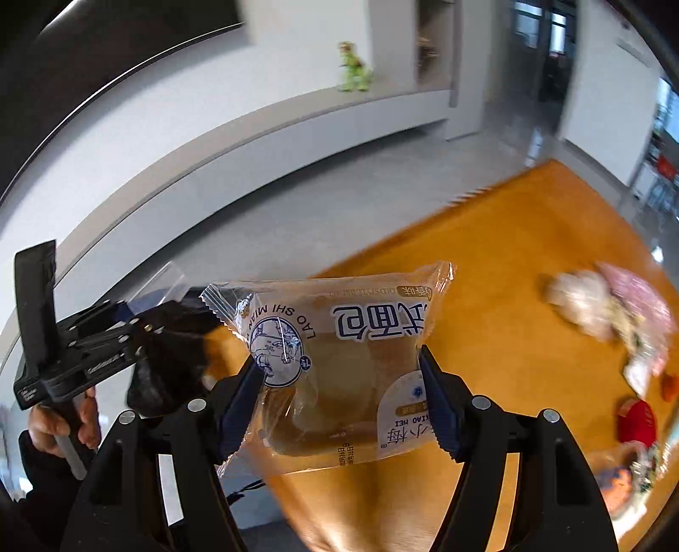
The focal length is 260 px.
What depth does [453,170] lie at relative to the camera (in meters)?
1.04

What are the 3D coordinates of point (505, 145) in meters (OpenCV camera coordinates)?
(1.009, -0.858, 1.183)

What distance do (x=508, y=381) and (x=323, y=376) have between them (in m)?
0.19

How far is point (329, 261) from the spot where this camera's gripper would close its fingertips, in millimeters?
719

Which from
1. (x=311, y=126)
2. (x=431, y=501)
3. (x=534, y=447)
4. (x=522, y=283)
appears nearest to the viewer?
(x=534, y=447)

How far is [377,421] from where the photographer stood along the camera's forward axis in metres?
0.11

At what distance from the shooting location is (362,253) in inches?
11.12

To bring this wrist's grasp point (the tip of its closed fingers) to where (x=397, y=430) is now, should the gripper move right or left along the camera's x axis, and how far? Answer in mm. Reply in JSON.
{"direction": "right", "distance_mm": 26}

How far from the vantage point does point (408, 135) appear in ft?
4.04

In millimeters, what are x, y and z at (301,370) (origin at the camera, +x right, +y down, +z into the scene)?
(-17, 36, 108)

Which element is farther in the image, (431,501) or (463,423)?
(431,501)

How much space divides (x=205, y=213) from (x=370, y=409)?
0.87 metres

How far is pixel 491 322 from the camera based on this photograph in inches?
8.80

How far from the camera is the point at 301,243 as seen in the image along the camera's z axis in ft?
2.92

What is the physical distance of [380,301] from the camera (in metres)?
0.12

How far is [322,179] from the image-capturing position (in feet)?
3.53

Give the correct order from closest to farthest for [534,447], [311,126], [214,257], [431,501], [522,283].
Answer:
[534,447], [431,501], [522,283], [311,126], [214,257]

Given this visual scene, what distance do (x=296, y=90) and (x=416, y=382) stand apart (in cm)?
116.6

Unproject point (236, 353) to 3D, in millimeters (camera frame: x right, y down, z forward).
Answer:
(-99, 64, 229)

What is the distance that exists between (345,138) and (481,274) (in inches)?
33.59

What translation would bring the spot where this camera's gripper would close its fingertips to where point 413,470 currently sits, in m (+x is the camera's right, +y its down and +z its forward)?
(0.058, 0.111, 0.037)

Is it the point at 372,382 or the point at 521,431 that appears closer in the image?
the point at 521,431

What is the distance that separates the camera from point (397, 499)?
15.4 cm

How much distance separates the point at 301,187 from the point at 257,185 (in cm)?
26.8

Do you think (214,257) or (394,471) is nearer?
(394,471)

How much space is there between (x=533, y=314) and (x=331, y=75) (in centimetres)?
119.2

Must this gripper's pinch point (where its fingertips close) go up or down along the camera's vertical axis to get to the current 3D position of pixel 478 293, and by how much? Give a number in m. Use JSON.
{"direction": "up", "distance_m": 0.029}
